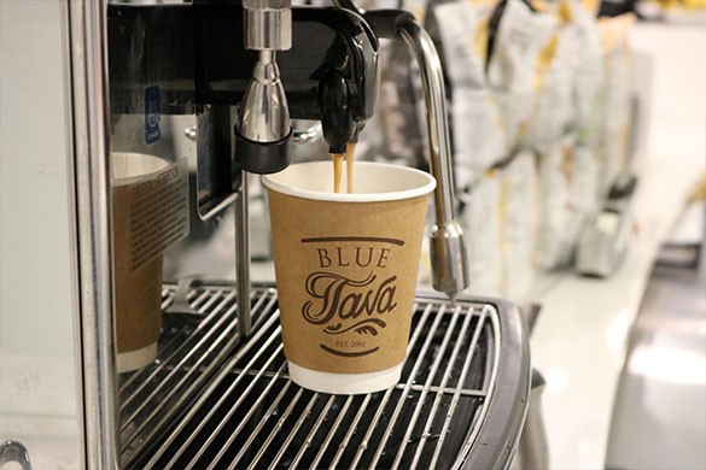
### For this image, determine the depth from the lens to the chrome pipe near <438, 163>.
74.9 centimetres

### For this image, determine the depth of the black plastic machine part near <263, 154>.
66.0 centimetres

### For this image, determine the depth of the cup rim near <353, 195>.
69.3 centimetres

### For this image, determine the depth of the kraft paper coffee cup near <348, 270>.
70.2 centimetres

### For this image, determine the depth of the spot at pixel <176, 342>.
74.7 centimetres

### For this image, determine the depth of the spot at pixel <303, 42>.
70.5 centimetres

